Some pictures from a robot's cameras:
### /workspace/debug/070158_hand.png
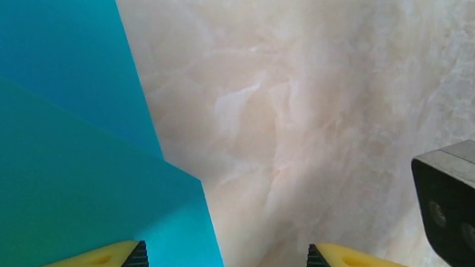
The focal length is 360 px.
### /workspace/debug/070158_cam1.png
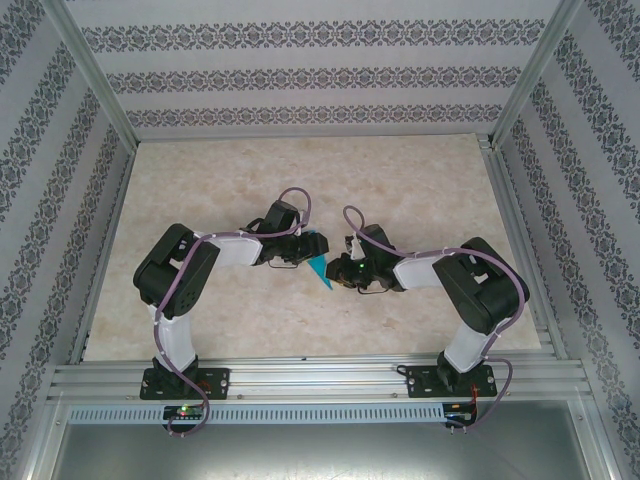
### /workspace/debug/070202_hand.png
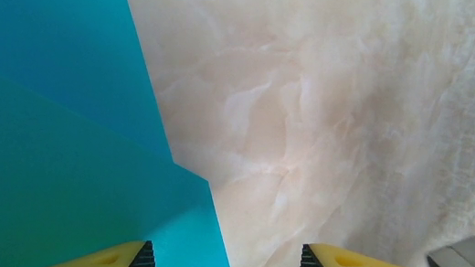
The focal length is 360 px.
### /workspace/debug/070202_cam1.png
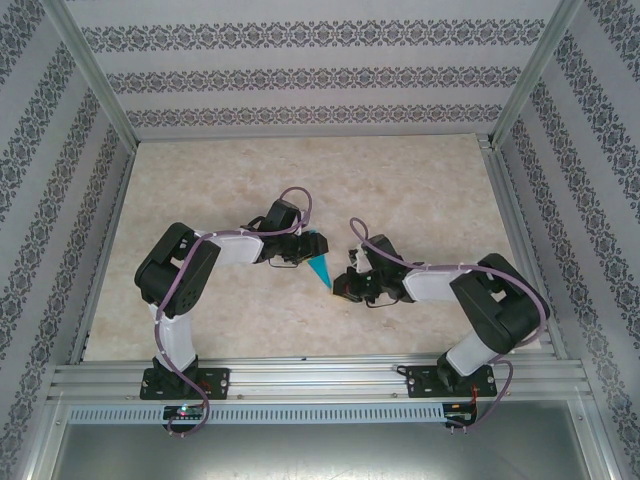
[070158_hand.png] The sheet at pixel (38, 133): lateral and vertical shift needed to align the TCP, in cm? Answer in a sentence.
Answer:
Getting the TCP in line with the sheet at pixel (38, 133) takes 3.8 cm to the left and 4.0 cm up.
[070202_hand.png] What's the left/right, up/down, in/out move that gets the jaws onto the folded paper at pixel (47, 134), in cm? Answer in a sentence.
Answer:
To touch the folded paper at pixel (47, 134), the robot must shift its gripper 3.7 cm to the left, 3.9 cm up and 0.4 cm back.
